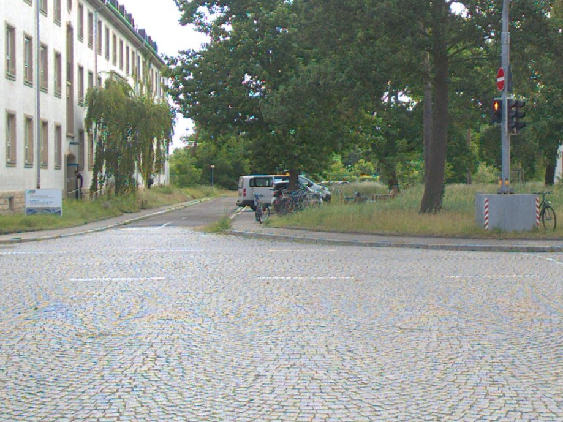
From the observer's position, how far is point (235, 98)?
1788 inches

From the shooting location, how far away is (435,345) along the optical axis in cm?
928

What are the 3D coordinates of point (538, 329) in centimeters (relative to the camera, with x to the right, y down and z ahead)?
(270, 119, 1028)

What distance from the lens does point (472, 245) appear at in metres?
23.4

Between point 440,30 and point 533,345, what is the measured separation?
2529 centimetres

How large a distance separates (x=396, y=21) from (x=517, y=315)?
18702 millimetres

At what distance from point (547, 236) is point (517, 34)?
6.67m

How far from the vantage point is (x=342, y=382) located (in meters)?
7.63

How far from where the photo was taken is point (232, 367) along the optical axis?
8306 millimetres

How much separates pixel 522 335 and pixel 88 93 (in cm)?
4805

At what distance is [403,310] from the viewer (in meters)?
11.7

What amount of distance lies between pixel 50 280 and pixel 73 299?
281cm

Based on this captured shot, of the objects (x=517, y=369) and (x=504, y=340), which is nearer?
(x=517, y=369)

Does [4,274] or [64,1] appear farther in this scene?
[64,1]

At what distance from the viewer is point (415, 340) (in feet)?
31.1

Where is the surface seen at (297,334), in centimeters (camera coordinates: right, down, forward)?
(16, 118, 993)

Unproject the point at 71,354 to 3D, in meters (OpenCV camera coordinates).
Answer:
(-1.89, 1.24, 9.12)

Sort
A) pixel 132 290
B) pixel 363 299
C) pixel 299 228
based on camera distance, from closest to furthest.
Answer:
pixel 363 299, pixel 132 290, pixel 299 228

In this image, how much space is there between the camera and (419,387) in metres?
7.39

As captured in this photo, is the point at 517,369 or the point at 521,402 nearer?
the point at 521,402

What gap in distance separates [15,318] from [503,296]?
6.21 meters

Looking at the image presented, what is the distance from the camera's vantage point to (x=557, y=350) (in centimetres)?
893

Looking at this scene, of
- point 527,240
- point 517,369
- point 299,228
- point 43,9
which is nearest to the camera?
point 517,369
